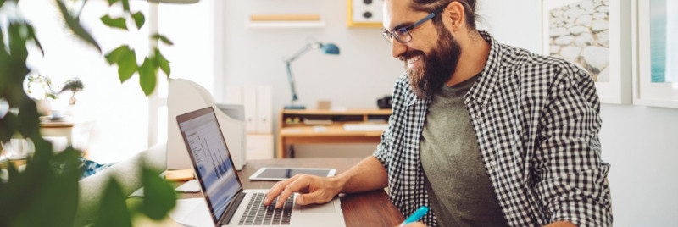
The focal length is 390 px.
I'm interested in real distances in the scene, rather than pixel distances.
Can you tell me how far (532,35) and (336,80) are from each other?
1816 millimetres

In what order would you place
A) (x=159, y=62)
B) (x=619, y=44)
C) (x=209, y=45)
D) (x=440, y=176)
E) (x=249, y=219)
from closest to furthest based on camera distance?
(x=159, y=62), (x=249, y=219), (x=440, y=176), (x=619, y=44), (x=209, y=45)

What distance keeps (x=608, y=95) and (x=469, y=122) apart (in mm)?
843

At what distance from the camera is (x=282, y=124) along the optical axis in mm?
3146

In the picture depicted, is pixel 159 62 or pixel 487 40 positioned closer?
pixel 159 62

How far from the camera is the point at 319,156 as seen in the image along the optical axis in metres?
3.69

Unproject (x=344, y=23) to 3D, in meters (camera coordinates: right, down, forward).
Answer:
(0.05, -0.83, 3.57)

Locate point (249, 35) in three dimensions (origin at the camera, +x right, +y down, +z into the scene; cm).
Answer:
(-81, -71, 353)

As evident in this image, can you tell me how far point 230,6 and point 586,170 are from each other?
3260mm

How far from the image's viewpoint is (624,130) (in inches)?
57.7

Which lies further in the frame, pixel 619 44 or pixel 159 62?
pixel 619 44

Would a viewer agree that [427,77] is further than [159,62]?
Yes

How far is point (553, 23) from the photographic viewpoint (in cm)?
190

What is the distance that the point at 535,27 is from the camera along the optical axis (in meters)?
2.13

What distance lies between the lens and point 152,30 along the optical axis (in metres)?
0.24

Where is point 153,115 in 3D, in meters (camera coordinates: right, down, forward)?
(-1.08, 0.01, 2.28)

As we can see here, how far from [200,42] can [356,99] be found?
1.44 meters

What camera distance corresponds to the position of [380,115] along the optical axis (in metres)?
3.28

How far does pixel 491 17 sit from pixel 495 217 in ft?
6.87

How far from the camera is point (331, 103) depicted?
3623 millimetres

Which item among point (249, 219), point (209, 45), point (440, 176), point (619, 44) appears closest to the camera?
point (249, 219)

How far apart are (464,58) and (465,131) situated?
23 centimetres
